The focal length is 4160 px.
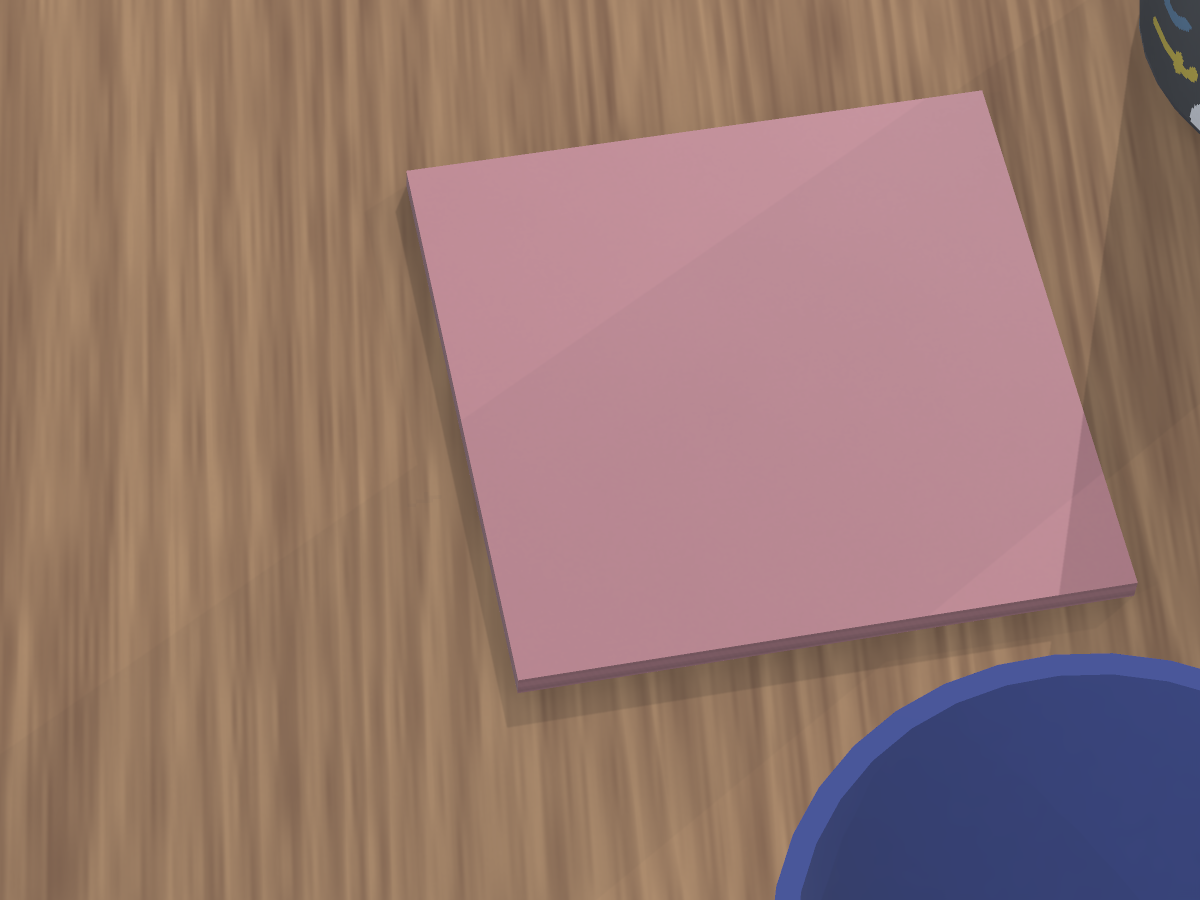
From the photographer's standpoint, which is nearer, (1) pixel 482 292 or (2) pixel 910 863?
(2) pixel 910 863

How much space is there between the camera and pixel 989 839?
531mm

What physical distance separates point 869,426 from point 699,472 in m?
0.028

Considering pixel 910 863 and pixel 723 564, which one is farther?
pixel 723 564

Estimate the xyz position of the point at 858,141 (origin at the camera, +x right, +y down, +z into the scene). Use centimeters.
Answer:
(4.1, -4.9, 66.6)

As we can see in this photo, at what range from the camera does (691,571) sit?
621 mm

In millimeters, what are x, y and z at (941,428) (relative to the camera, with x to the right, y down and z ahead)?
(52, -3, 637)

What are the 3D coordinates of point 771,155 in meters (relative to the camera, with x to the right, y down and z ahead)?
(0.027, -0.047, 0.664)

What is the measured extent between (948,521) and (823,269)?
1.95 inches

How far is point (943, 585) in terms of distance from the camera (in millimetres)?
621

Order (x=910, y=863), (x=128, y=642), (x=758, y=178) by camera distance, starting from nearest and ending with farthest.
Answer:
(x=910, y=863)
(x=128, y=642)
(x=758, y=178)

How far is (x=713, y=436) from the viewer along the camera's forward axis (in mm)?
634

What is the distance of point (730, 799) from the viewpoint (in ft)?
1.984

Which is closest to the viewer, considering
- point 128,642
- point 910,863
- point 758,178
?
point 910,863

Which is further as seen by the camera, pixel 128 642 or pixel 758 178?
pixel 758 178

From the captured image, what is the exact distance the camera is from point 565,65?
26.67 inches

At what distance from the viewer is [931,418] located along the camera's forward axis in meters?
0.638

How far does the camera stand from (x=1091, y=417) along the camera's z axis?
0.644 meters

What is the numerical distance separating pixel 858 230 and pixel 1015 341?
32mm

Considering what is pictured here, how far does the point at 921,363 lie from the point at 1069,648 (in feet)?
0.173

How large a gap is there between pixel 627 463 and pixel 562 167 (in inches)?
2.23

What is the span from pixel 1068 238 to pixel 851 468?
0.060 meters

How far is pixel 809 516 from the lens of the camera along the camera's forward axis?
627mm
